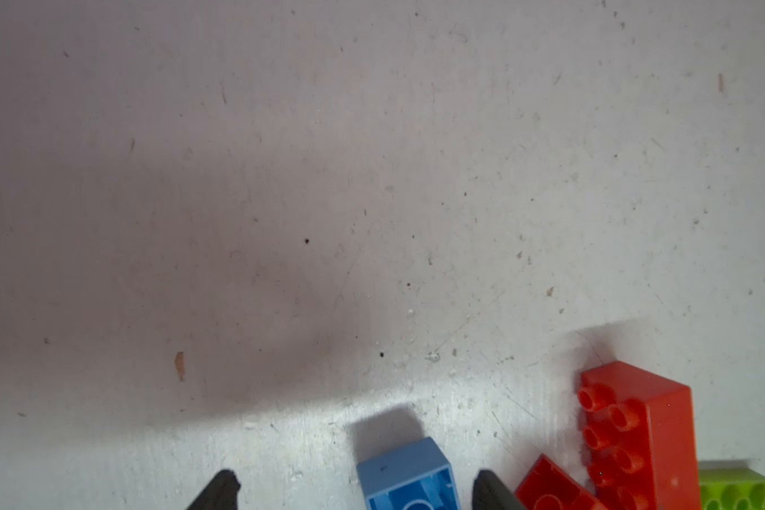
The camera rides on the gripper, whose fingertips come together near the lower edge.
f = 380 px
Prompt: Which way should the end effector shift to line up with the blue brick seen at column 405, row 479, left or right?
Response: right

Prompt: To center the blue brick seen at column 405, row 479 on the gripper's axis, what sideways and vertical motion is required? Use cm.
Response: right: 1.8, down: 2.6

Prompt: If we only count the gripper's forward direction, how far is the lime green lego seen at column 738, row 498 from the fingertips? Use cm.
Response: 4.4

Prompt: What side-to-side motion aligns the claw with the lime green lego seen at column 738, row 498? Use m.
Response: right: 0.170

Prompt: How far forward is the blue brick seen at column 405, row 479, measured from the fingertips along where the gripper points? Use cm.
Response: 2.5

